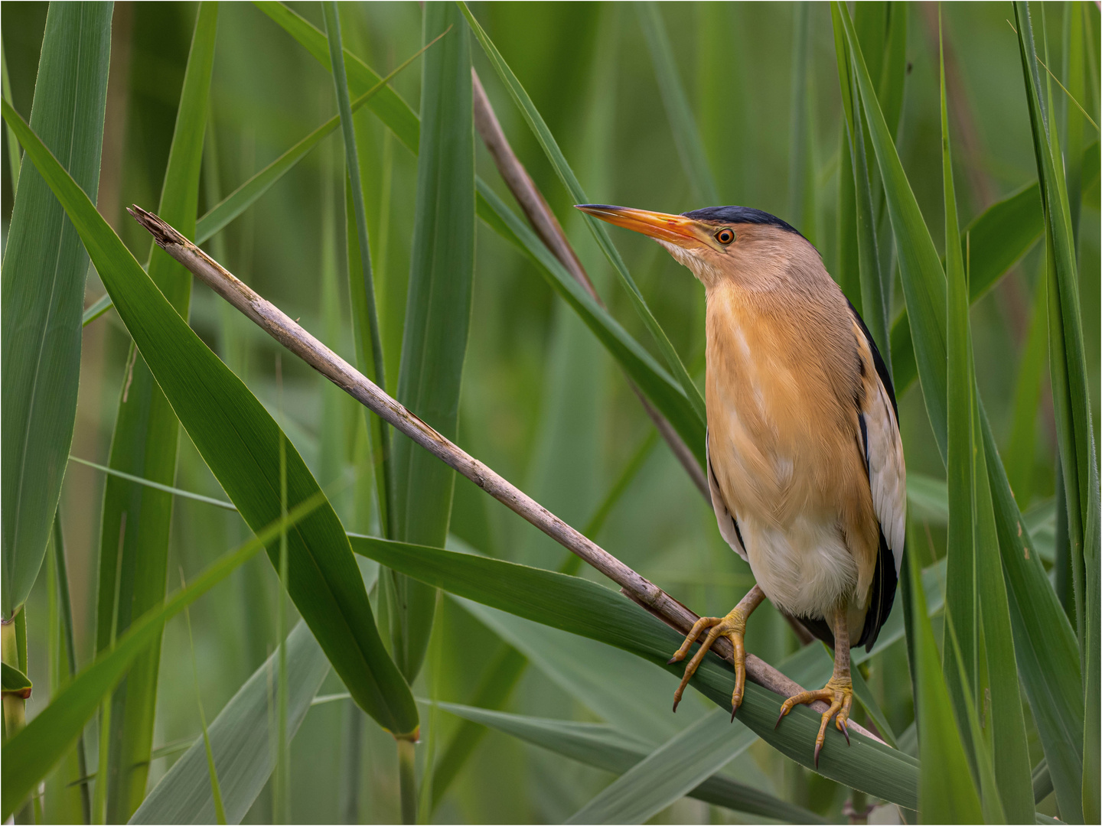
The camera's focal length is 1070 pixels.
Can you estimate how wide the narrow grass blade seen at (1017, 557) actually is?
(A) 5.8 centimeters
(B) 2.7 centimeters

B

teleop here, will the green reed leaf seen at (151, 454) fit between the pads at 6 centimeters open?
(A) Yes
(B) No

A

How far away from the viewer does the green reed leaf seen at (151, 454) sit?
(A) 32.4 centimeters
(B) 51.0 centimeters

B

